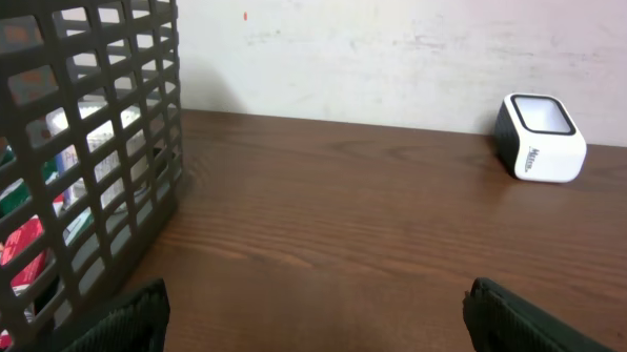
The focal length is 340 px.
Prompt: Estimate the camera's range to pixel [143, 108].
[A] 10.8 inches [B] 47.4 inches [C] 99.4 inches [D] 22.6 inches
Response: A

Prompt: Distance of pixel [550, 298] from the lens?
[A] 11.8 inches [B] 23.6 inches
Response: A

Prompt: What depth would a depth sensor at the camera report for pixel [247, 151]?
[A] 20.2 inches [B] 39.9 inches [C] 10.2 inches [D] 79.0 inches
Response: A

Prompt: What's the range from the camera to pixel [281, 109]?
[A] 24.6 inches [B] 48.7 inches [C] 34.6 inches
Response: A

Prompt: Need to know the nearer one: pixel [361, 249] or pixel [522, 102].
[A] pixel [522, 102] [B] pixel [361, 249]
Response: B

